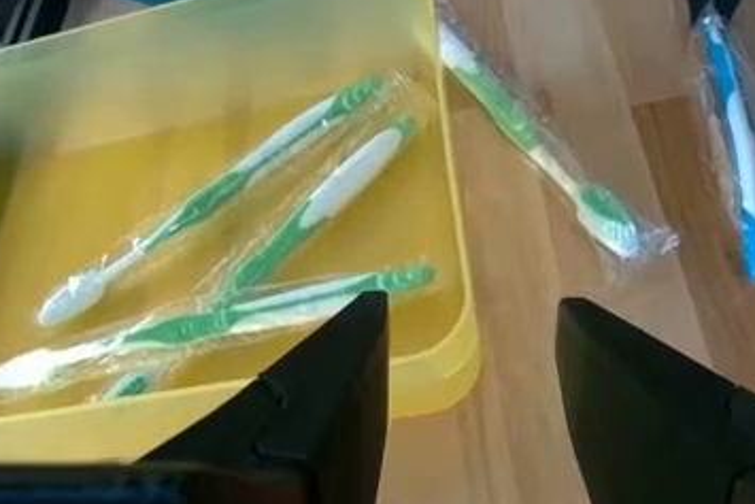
The yellow bin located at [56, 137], left of the hand or right of it? -> left
How far off are the gripper fingertips from the green toothbrush located at [307, 128] (inches)? Leave out the unit. -> 9.0
Looking down the gripper's axis, how far ahead of the tips is the yellow bin (inches)? Leave out the unit. -> 10.1
